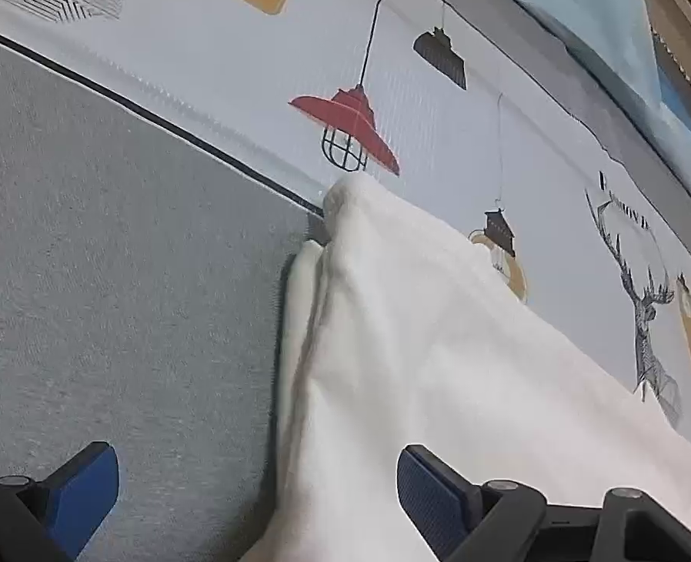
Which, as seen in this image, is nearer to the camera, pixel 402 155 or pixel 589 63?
pixel 402 155

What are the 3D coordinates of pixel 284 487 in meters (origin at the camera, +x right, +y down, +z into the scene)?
(-0.023, 0.080, 0.213)

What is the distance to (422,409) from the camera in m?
0.258

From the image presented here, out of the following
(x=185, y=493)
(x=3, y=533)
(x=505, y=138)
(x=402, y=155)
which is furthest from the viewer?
(x=505, y=138)

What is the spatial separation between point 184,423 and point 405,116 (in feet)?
0.851

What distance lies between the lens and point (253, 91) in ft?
0.992

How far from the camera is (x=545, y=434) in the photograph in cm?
34.8

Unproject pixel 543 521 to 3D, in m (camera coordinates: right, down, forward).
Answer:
(0.037, 0.042, 0.093)

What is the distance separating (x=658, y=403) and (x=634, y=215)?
23.2 centimetres

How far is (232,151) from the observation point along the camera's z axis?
27.9cm

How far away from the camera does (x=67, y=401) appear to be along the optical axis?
189 millimetres

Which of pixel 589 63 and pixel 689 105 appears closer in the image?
pixel 589 63

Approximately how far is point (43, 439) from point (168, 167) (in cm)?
13.5

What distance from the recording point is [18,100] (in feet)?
0.708

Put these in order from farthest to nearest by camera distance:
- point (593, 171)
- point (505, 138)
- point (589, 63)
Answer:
1. point (589, 63)
2. point (593, 171)
3. point (505, 138)

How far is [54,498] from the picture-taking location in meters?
0.096

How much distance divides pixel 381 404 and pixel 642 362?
37.0cm

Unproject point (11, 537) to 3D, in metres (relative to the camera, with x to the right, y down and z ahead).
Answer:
(-0.049, 0.038, 0.069)

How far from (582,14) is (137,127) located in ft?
2.098

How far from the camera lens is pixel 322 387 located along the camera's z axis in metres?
0.229

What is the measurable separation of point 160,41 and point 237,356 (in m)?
0.172

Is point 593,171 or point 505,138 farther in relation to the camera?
point 593,171

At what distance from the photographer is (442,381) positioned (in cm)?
27.4
